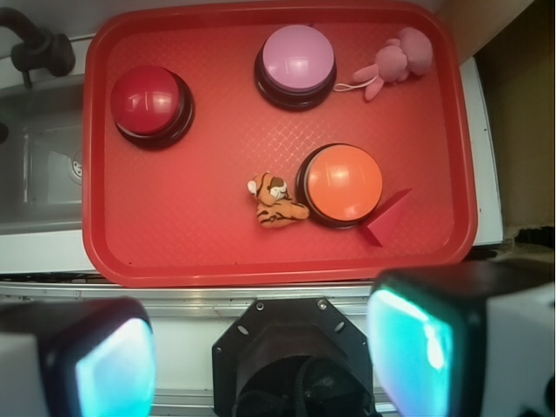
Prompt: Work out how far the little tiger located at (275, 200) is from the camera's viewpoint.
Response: 27.4 cm

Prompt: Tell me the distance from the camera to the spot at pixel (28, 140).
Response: 30.7 cm

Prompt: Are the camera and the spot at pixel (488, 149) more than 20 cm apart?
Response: yes

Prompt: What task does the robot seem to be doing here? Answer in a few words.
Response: Picking up or moving items on a tray

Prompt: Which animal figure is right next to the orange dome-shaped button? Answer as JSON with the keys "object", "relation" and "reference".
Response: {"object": "tiger figure", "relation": "next to", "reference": "orange dome-shaped button"}

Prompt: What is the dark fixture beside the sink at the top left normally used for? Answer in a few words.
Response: Running water into the sink

